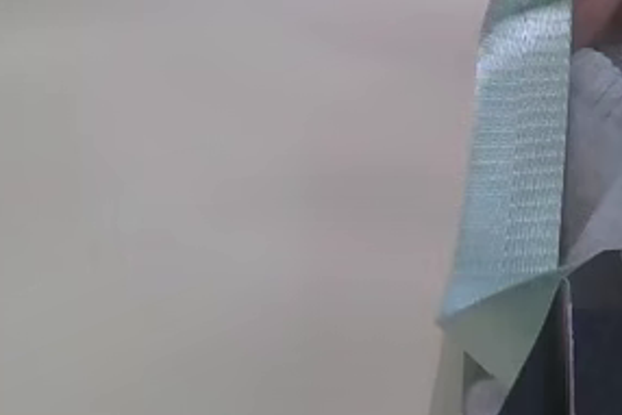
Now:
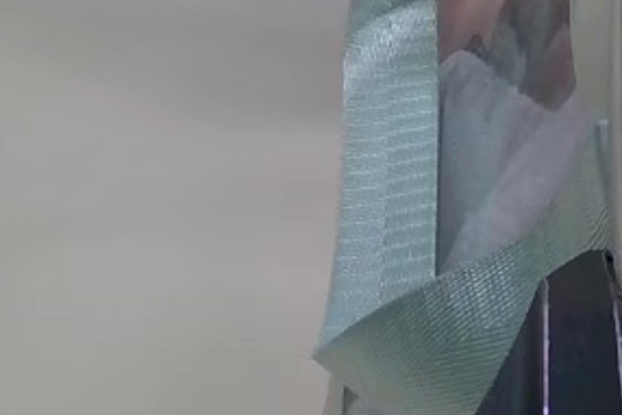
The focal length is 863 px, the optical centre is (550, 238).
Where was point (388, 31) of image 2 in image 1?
[523, 26]
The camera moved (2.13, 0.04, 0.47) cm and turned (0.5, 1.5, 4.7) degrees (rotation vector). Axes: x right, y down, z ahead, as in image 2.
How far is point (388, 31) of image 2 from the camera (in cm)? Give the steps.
Match in image 1: (523, 26)
Lens distortion: small
Corrected for the turn = (523, 26) rotated by (-0.5, -1.5, -4.7) degrees = (483, 38)
Shift in x = 483 - 388 = 95 px
Pixels from centre = 483 - 550 = -67 px
Depth = (focal length × move right - pixels from centre × move ahead) / shift = (863 × 2.13 - (-67) × 0.47) / 95 = (1838.19 - (-31.49)) / 95 = 1869.68 / 95 = 19.7 cm
